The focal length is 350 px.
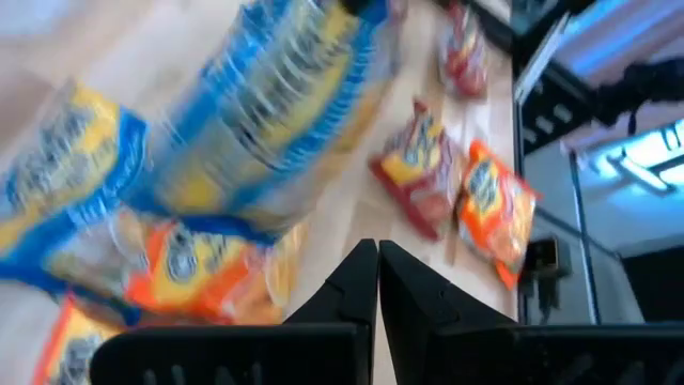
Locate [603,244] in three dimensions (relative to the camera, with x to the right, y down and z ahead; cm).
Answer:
(166.0, 30.6, 220.5)

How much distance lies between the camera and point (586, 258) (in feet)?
6.810

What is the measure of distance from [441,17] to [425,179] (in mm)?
400

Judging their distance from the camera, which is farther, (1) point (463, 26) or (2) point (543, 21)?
(2) point (543, 21)

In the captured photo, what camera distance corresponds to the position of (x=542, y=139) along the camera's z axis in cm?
79.3

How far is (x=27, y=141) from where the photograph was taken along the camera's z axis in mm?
247

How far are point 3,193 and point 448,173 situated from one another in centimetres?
36.4

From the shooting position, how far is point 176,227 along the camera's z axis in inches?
8.96

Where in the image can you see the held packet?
(277,118)

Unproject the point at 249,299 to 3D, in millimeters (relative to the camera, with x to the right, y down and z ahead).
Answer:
(-66, 71, 238)

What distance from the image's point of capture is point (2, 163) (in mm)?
236

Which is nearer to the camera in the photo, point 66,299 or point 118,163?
point 66,299

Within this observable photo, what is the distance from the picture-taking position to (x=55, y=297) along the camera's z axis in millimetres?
220

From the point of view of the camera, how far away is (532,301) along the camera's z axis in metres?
0.406

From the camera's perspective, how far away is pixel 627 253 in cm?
219.8

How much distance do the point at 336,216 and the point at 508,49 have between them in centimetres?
54.1

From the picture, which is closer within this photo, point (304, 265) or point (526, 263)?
point (304, 265)

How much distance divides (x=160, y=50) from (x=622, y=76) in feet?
2.743
